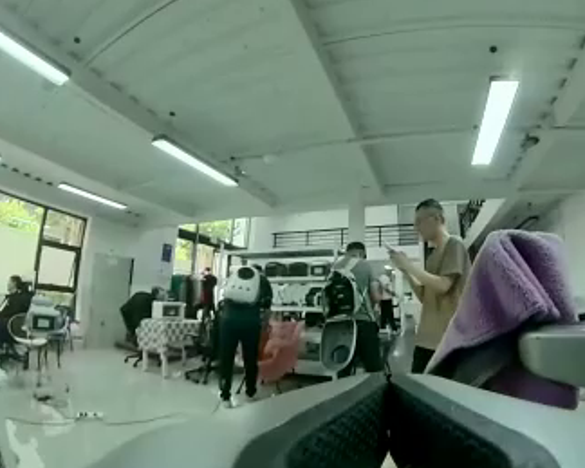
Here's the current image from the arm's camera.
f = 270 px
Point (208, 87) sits 255 cm from the camera.
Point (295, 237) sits 567 cm from the camera.
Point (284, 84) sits 241 cm from the camera.
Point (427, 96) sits 222 cm from the camera.
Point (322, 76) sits 201 cm from the camera.
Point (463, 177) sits 363 cm from the camera.
